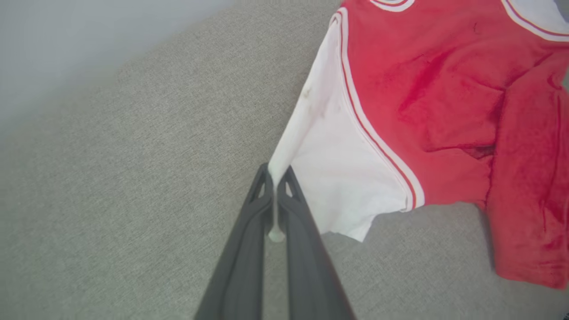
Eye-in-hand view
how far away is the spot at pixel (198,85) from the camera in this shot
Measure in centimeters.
The camera is 23.1 centimeters from the spot at pixel (198,85).
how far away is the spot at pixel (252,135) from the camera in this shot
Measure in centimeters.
The camera is 21.0 centimeters from the spot at pixel (252,135).
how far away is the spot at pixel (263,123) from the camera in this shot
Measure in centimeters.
The camera is 21.3 centimeters from the spot at pixel (263,123).
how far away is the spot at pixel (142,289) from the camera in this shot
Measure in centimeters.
The camera is 17.3 centimeters from the spot at pixel (142,289).
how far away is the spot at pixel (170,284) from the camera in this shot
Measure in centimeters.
The camera is 17.4 centimeters from the spot at pixel (170,284).
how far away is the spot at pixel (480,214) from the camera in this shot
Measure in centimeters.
The camera is 19.5 centimeters from the spot at pixel (480,214).
